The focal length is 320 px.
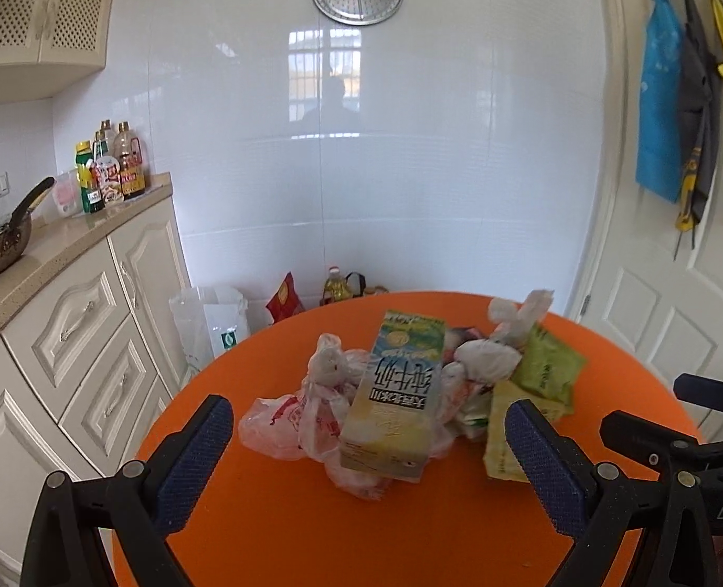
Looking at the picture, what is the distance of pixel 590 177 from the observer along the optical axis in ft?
2.998

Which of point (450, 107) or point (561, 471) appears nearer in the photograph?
point (561, 471)

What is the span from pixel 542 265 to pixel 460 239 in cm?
35.8

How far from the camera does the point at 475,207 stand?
106.6cm

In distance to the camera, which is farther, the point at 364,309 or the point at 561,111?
the point at 561,111

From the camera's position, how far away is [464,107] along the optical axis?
890 mm

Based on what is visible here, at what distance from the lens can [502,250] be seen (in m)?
1.134

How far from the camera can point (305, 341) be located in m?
0.364

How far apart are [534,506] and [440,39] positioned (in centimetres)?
113.0

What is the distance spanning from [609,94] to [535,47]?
1.046 feet

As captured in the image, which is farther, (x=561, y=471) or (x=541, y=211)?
(x=541, y=211)

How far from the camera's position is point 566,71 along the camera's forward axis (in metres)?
0.735

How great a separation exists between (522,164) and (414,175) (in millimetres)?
382

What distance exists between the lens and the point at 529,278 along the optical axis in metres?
1.180

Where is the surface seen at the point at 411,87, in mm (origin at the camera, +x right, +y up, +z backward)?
(158, 655, -879)

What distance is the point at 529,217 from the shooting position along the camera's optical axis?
3.438 ft

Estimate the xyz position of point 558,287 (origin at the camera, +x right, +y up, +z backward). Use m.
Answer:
(0.814, 0.025, -1.173)

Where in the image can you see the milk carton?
[393,396]
